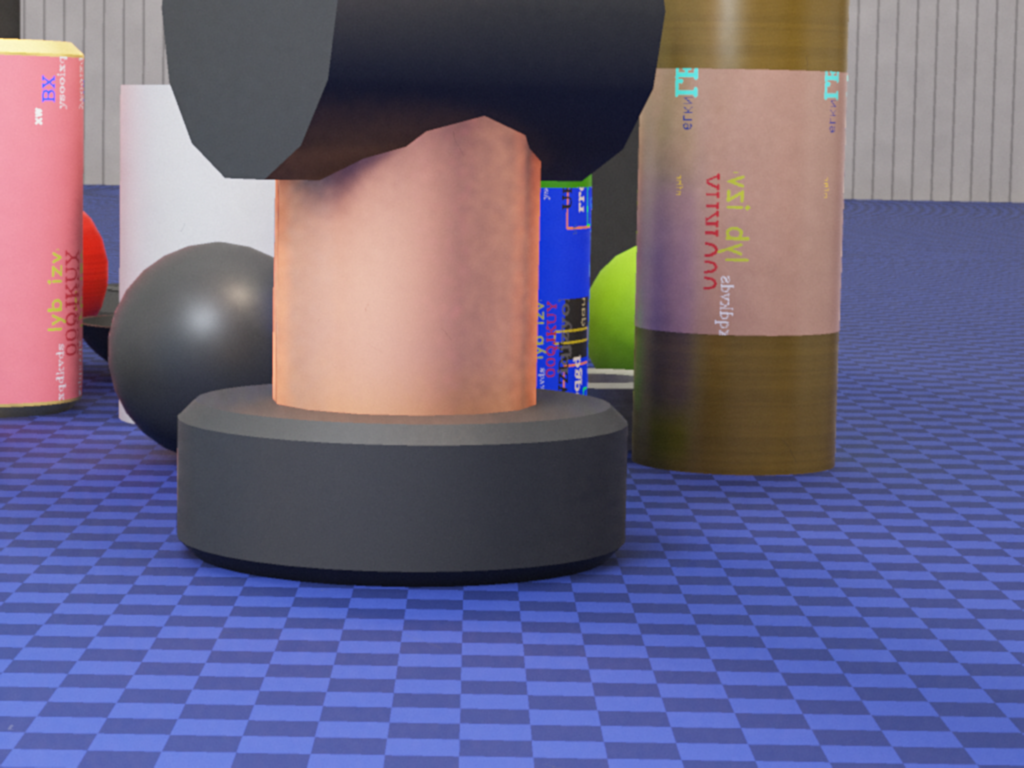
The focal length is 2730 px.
What is the depth value of the spot at [13, 48]? Tell me briefly.
87.4 cm or so.
Say how far the spot at [42, 187] is from the spot at [168, 329]. Tell me briefly.
The distance is about 14.7 cm.
Guess how far the spot at [670, 172] is from the lens. Tell me briefly.
The camera is 78.0 cm from the spot at [670, 172].
For my depth test, please say which of the spot at [351, 522] and the spot at [168, 329] is the farther object. Tell me briefly.
Looks like the spot at [168, 329].
How far off is the spot at [505, 300] from whoever took this picture? Tell me briefly.
60.6 cm from the camera.
For this image, determine the depth of the spot at [42, 187]. Tell me briefly.
Roughly 88.4 cm from the viewpoint.
Report the depth value at the spot at [543, 429]. Tell me briefly.
I'd say 59.0 cm.
I'd like to know the distance between the spot at [13, 48] and the spot at [351, 522]. Tell me briefly.
Around 34.9 cm.
